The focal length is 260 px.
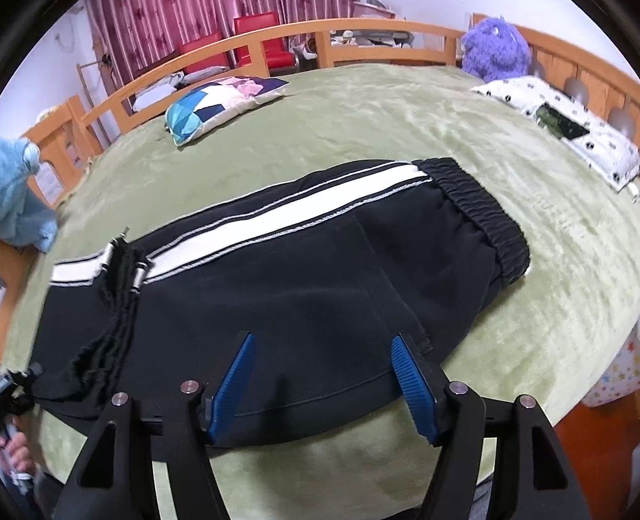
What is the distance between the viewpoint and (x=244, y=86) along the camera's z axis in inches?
22.51

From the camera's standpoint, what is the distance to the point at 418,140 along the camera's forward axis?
1.297 feet

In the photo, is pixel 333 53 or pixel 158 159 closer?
pixel 158 159

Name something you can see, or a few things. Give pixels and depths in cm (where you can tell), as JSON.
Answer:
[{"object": "white dotted pillow", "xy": [567, 126]}, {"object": "wooden rail", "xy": [285, 29]}, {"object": "light blue plush", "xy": [13, 188]}, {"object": "green bed cover", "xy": [360, 114], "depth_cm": 50.0}, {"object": "purple plush toy", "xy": [495, 48]}, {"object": "patterned blue pillow", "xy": [224, 102], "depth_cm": 54.2}]

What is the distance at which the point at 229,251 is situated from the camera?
24.6 centimetres

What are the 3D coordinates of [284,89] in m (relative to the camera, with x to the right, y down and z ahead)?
(-0.106, -0.501, 0.623)

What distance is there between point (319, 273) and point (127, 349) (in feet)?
0.70

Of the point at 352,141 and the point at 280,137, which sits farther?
the point at 280,137

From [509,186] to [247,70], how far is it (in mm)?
1017

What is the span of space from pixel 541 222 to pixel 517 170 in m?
0.14

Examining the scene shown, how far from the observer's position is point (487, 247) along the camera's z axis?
0.541 ft

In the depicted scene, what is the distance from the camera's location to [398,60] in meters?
0.89

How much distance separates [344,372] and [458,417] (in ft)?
0.34

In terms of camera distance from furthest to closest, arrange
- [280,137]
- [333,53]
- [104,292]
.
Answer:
[333,53]
[280,137]
[104,292]

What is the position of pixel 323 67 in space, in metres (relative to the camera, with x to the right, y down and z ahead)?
(0.009, -0.828, 0.869)

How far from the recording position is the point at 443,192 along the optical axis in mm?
203

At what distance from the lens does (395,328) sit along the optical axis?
16.9 centimetres

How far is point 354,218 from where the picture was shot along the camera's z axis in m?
0.23
